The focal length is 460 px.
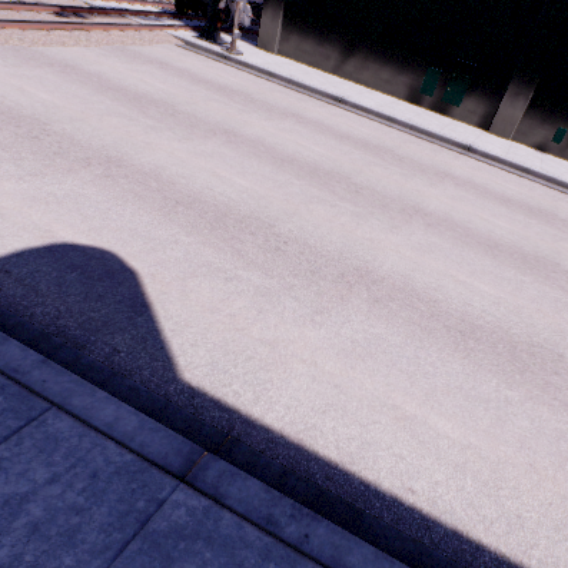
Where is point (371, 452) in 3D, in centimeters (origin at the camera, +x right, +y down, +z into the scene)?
(87, 166, 431)

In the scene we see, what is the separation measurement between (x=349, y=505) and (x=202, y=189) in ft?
20.8

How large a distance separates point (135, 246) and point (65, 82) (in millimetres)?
7627

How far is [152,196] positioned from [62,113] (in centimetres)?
383

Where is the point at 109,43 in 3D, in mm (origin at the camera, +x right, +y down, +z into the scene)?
(-5668, -7857, 16374)

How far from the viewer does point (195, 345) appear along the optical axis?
5.10 metres

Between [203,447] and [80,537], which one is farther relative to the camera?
[203,447]

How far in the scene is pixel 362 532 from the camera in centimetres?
353

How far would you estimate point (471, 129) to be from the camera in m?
18.5

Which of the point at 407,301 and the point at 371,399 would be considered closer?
the point at 371,399

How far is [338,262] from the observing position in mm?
7393

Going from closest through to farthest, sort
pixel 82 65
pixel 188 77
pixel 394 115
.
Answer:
pixel 82 65 < pixel 188 77 < pixel 394 115

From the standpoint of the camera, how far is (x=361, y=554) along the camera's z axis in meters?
3.16

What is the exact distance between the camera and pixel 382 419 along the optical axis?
4.71 m

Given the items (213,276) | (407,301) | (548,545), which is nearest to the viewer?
(548,545)

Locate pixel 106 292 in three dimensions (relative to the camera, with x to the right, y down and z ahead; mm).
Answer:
(-2054, 123, 5563)

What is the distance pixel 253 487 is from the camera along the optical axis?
347cm

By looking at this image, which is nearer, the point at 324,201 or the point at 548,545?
the point at 548,545

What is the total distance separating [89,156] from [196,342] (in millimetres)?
5165

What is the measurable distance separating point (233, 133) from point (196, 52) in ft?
30.2

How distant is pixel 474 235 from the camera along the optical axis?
9.73 meters

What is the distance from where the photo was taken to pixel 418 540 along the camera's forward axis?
3.63 metres

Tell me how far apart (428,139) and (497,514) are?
14348mm
